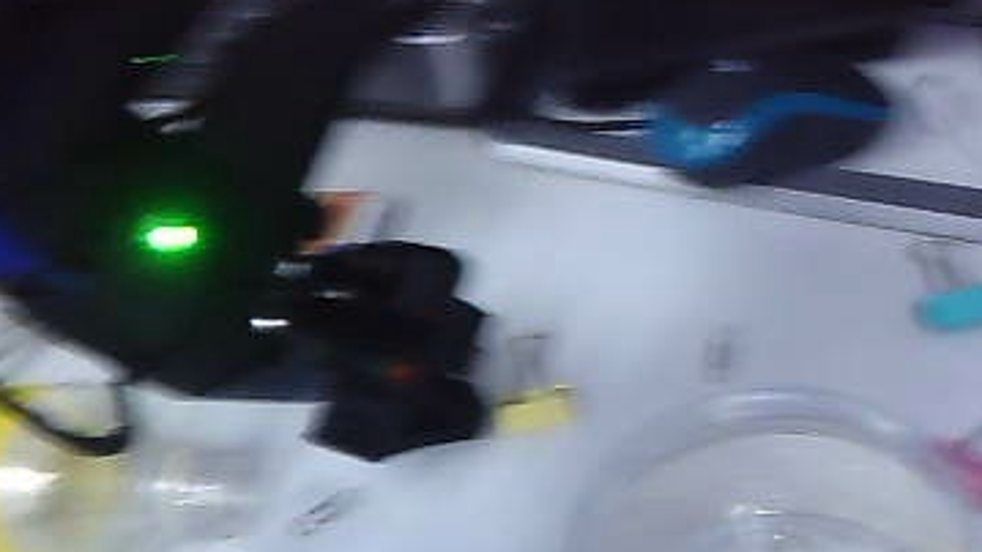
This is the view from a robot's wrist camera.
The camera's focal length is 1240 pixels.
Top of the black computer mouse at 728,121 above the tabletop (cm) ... 4.3
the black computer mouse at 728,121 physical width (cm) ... 4.1
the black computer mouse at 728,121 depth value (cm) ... 45.7
